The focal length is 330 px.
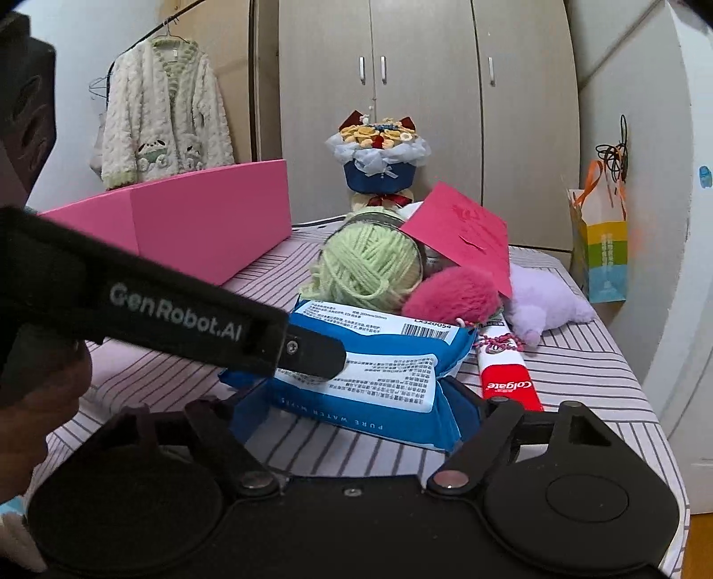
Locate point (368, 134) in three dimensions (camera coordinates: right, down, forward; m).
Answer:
(0.043, -0.455, 0.783)

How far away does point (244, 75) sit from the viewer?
1089 mm

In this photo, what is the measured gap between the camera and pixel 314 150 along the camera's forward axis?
1.068 metres

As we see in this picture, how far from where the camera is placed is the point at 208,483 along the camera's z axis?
0.175ft

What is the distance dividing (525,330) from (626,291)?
2.084ft

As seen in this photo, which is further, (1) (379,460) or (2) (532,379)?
(2) (532,379)

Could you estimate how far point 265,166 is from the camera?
36.6 cm

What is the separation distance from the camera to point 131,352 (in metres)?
0.200

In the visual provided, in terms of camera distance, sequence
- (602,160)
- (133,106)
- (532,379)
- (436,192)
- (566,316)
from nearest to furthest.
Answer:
(532,379) → (566,316) → (436,192) → (602,160) → (133,106)

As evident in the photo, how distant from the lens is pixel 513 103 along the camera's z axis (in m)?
0.821

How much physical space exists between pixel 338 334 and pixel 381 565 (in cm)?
12.3

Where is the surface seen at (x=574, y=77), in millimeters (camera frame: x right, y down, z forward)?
(733, -765, 705)

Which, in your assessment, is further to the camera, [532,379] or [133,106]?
[133,106]

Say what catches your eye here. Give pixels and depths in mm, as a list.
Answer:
- bouquet [379,152]: 767 mm
- lilac plush [548,299]: 207 mm
- toothpaste box [508,383]: 159 mm

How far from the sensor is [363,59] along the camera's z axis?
2.900ft

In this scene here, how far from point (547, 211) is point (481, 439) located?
1.122 m

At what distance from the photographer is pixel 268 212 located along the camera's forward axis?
0.386 metres

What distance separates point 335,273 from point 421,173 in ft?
3.073
